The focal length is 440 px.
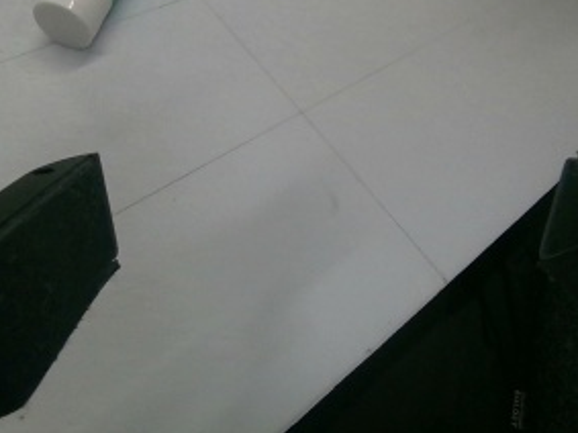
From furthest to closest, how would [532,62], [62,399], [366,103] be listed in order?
[532,62] → [366,103] → [62,399]

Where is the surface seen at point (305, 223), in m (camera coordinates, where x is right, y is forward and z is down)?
(0.007, 0.198, 0.003)

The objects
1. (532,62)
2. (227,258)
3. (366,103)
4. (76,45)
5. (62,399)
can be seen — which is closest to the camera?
(62,399)

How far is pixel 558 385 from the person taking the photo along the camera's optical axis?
193mm

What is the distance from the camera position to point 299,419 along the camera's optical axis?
165 mm

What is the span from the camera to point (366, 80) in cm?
24.0

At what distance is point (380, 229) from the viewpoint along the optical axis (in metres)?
0.204

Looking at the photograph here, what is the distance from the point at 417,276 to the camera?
0.197m

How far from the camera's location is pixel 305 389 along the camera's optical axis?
0.169m

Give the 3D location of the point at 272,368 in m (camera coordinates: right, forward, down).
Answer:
(-0.006, 0.169, 0.058)

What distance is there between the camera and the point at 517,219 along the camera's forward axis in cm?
22.2

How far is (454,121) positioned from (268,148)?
0.350ft

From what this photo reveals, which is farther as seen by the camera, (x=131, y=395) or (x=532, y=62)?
(x=532, y=62)

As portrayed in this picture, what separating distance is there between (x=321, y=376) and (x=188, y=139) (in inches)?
4.63

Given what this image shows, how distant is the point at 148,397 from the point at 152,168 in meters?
0.093

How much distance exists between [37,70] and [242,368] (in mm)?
162

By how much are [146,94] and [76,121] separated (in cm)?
3.3

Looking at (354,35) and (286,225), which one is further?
(354,35)

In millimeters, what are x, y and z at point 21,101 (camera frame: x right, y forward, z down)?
(-117, 195, -51)

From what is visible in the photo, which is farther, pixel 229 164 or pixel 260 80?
pixel 260 80

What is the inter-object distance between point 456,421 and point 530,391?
0.140ft

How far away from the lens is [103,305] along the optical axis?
16.7cm

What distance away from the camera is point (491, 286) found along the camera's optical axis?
0.703ft
